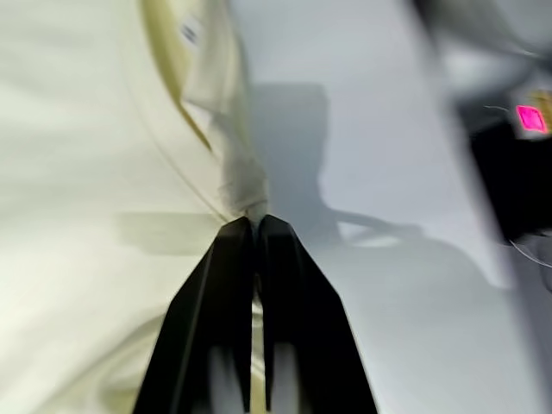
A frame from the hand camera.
**Camera distance of the neck label at (187, 34) in centimetres? Number only.**
11.5

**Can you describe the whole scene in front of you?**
A pale yellow piece of clothing lies on a white surface, with your two black gripper fingers meeting at its edge and shadows falling across the surface. Past the edge of that surface, on the right, there is a dark area with a black object, a small bright pink patch and some thin wires.

**Give me the range from the camera to pixel (139, 126). Report lengths in centimetres. Number only.**
11.6

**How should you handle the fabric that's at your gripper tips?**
Pinch the edge of the cloth firmly and lift it slowly so it doesn't slip out or get pulled out of shape.

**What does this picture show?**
Your black gripper fingers are at the edge of a pale yellow garment lying on a white surface.

**Find the distance between pixel (173, 172) and the camera. Report lengths in centimetres. Number only.**
11.1

